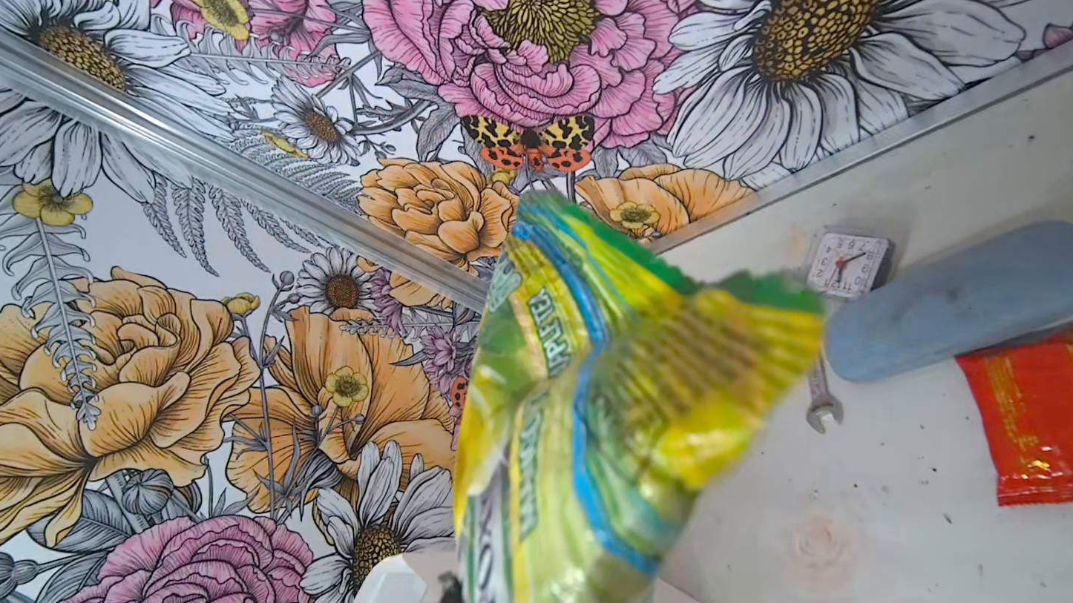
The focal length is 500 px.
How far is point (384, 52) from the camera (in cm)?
52.3
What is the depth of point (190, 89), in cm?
63.4
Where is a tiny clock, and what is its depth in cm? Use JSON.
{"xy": [847, 257], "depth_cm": 42.3}
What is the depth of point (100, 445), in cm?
60.1
